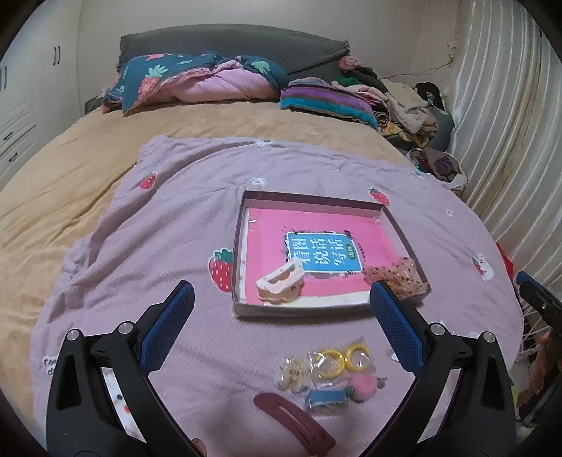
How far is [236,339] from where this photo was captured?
231 millimetres

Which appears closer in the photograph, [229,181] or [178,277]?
[178,277]

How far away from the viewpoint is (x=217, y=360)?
20.1cm

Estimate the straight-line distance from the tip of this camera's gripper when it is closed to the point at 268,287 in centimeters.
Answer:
14.2

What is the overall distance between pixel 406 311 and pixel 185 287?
0.105 meters

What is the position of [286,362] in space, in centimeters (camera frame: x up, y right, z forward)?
(-16.3, 0.7, 21.7)

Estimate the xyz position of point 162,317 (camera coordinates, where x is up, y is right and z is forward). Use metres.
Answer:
(-0.039, -0.049, 0.074)

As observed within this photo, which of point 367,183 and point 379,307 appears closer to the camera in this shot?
point 379,307

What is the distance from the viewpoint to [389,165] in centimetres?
71.2

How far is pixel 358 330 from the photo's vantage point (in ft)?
0.849

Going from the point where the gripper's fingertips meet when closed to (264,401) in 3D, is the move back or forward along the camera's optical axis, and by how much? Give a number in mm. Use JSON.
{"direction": "forward", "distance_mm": 43}

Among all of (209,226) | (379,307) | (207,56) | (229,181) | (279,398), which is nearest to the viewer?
(379,307)

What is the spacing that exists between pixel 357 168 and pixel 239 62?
102.5 centimetres

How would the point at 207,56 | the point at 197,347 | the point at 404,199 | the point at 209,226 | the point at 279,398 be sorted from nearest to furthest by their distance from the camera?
the point at 279,398 → the point at 197,347 → the point at 209,226 → the point at 404,199 → the point at 207,56

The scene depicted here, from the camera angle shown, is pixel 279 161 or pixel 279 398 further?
pixel 279 161

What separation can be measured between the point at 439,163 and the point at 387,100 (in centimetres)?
67.1

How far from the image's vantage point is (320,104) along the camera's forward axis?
41.43 inches

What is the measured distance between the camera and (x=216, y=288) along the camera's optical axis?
0.912ft

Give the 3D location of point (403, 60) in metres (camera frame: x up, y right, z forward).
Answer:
(1.767, 1.324, 1.548)

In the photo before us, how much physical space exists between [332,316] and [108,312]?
313mm

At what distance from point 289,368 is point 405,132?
75.55 inches

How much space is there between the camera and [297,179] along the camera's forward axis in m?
0.504

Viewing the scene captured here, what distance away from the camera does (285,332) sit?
0.249 meters

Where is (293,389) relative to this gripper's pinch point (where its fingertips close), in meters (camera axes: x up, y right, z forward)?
(-0.152, 0.015, 0.062)

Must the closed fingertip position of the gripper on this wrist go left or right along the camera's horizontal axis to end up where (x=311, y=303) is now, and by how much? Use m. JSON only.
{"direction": "right", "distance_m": 0.042}

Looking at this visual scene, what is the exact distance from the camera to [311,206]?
0.427 m

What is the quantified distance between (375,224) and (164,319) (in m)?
0.448
